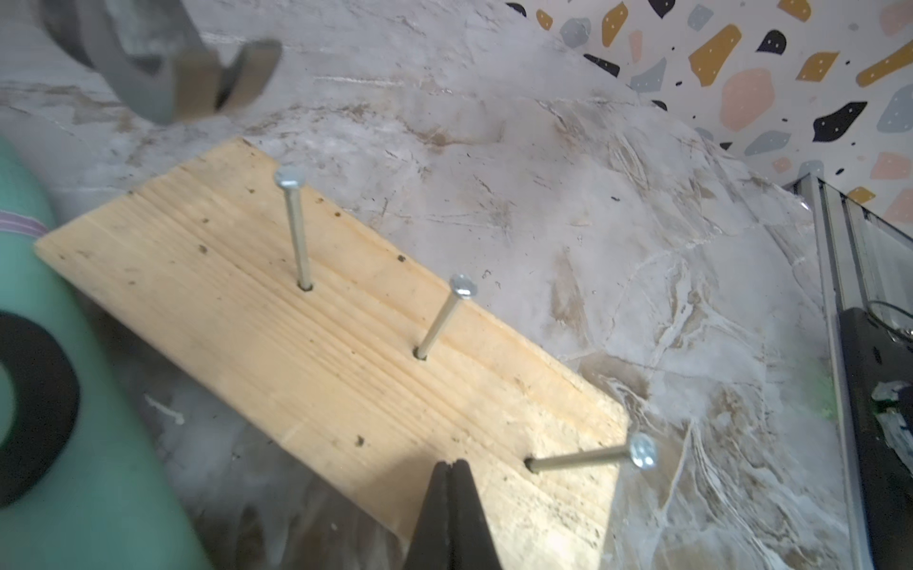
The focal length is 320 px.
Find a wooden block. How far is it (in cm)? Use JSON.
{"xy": [179, 256], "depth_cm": 11.1}
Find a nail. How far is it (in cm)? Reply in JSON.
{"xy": [464, 289], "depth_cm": 7.8}
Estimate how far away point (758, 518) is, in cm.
16.5
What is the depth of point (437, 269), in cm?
18.3
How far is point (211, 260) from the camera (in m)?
0.11
